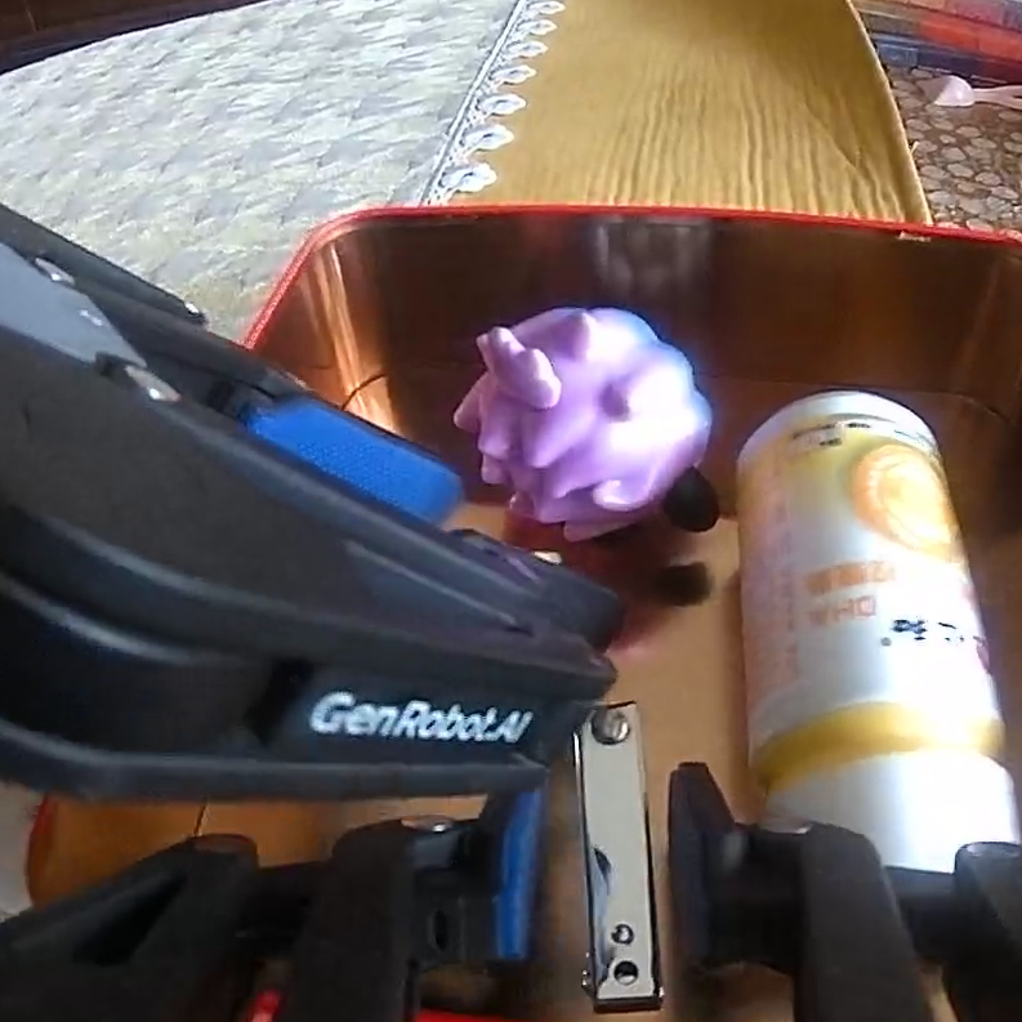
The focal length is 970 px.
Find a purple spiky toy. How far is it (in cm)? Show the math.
Location: (590, 434)
Opposite edges: (481, 465), (691, 365)
Apparent size = sqrt((691 - 481)^2 + (465 - 365)^2) = 233 px
Actual size: about 4.8 cm
Distance = focal length * actual size / apparent size = 970 * 4.8 / 233 = 20.0 cm
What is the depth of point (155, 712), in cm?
6.0
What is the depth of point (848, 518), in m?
0.167
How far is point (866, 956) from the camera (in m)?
0.069
